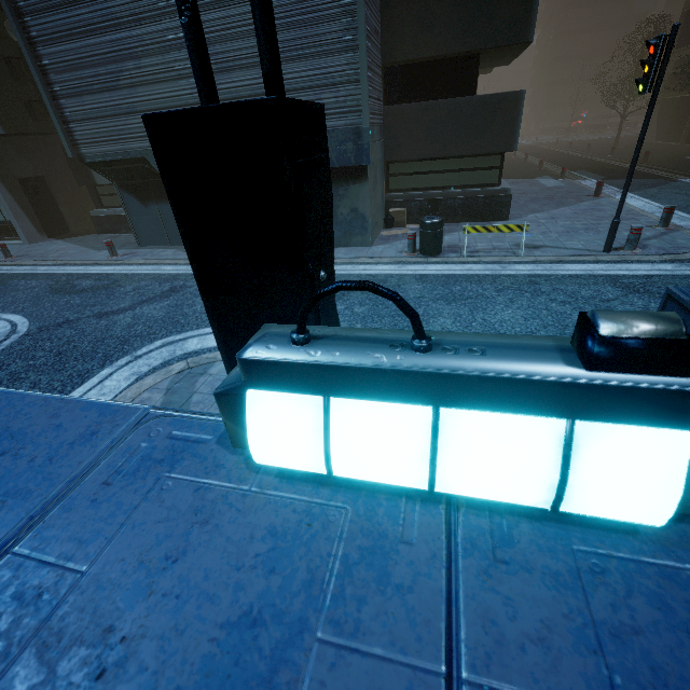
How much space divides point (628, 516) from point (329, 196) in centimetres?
171

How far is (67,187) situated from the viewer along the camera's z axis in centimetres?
1638

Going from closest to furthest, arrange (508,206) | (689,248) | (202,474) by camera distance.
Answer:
(202,474)
(689,248)
(508,206)

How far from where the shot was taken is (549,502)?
2.77 feet

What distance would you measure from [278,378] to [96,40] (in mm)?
12708

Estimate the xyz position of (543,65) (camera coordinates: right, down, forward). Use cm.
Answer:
(3414, -4802, 5922)

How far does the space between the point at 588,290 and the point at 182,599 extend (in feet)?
25.5

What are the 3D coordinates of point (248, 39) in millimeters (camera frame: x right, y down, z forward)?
(-2242, -7101, 8016)

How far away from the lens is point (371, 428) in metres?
0.91

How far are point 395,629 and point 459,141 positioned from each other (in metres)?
12.4

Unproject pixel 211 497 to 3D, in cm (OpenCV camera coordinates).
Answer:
(-40, 46, 104)

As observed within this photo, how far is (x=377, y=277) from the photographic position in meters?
8.07

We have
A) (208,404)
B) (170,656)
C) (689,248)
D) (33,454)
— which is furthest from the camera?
(689,248)

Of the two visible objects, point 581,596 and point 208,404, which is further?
point 208,404

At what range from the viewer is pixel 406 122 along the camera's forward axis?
34.8 ft

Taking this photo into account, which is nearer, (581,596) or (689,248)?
(581,596)

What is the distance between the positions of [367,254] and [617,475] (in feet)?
30.0

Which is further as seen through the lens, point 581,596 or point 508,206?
point 508,206

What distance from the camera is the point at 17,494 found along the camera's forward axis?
44.1 inches

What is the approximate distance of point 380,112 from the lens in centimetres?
1023

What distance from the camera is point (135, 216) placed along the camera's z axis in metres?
12.2

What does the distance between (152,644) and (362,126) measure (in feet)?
31.8

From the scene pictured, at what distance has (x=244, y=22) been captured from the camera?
7867mm
